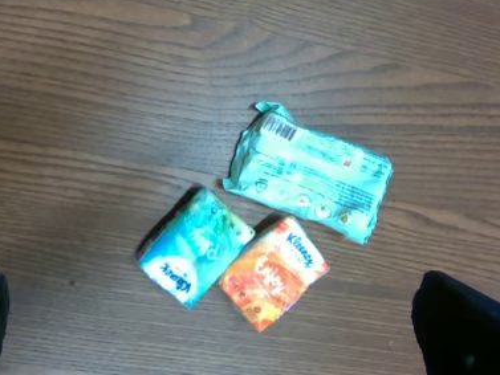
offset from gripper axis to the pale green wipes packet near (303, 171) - right: 7 centimetres, down: 10 centimetres
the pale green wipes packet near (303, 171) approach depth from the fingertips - 21 centimetres
